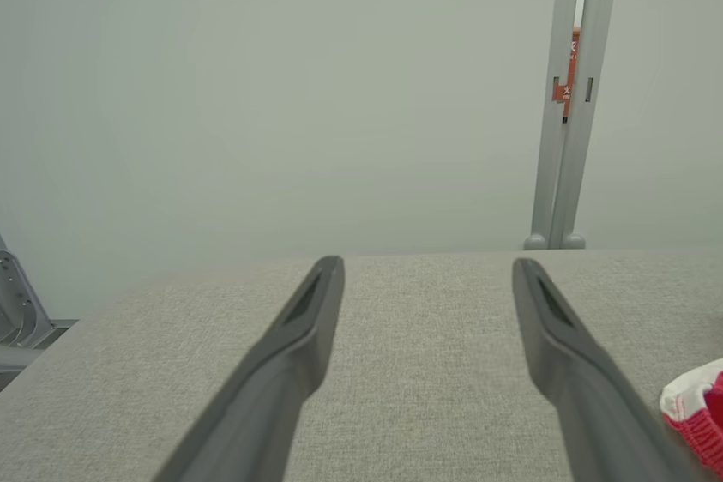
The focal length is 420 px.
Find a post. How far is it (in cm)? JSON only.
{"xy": [550, 175], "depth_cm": 69.6}
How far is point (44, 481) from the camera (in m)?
0.22
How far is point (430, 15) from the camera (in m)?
0.59
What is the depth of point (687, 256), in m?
0.41
